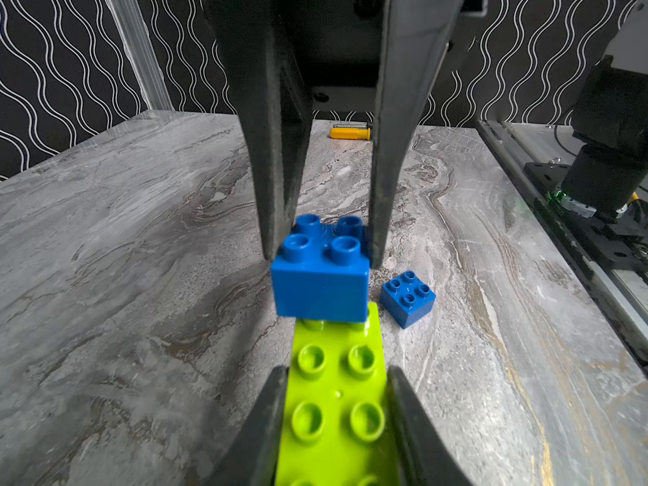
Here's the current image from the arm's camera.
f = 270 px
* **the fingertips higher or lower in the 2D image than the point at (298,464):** Higher.
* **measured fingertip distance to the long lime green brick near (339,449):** 3 cm.
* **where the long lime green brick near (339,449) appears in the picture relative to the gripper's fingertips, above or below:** Below.
